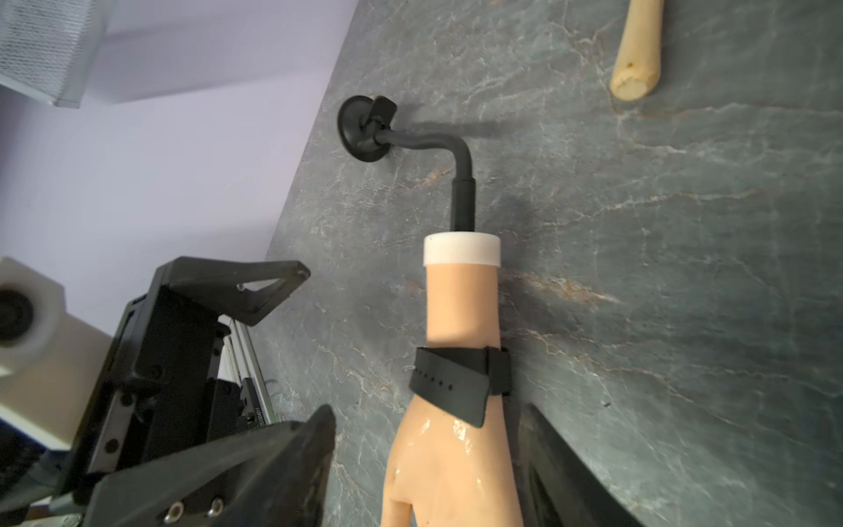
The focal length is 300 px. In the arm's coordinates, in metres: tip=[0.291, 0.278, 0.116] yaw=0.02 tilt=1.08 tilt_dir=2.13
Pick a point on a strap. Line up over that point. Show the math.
Strap: at (458, 376)
Where the gripper would land: (494, 416)
Gap right in the picture ≈ -0.016 m
Gap up in the picture ≈ 0.015 m
Picture right, in the arm's axes = (cos(yaw), sin(yaw)) = (cos(0.02), sin(0.02)) = (1.000, 0.020)
Picture up, in the arm's axes = (-sin(yaw), cos(yaw)) = (-0.020, 1.000)
Move = gap right × picture right + gap up × picture up = -0.016 × (1.000, 0.020) + 0.015 × (-0.020, 1.000) = (-0.016, 0.015) m
Target = tip + move = (0.291, 0.278) + (-0.016, 0.015) = (0.275, 0.293) m
Distance to move = √((-0.016)² + 0.015²) = 0.022 m
Lined up to begin with (within 0.02 m)? 0.022 ≥ 0.02, so no
